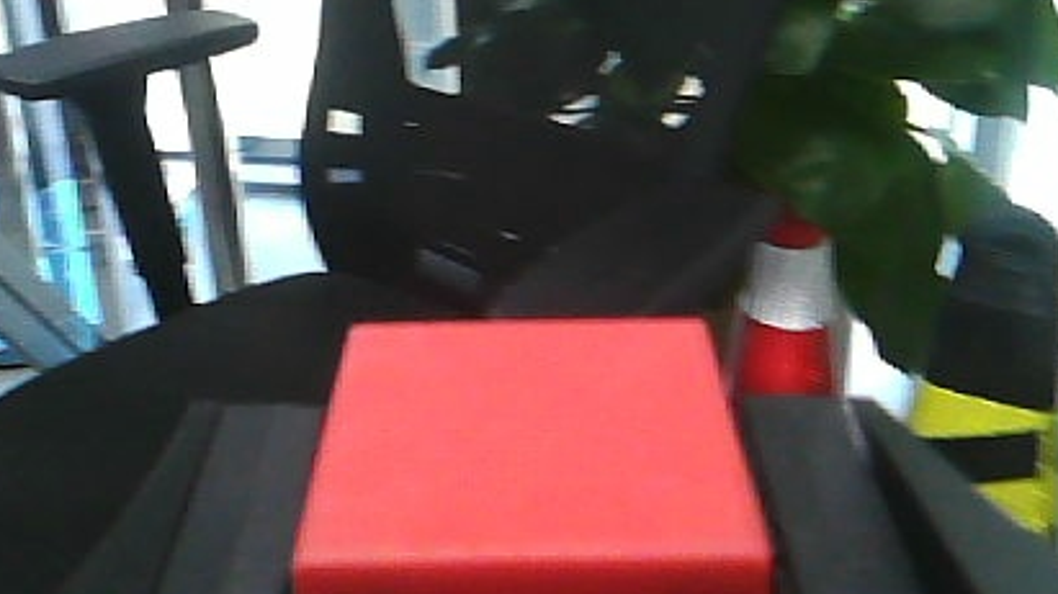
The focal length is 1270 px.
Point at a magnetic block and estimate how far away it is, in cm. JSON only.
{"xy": [531, 572], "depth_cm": 8.0}
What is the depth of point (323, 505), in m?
0.085
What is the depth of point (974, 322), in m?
0.953
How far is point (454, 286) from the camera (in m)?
1.142
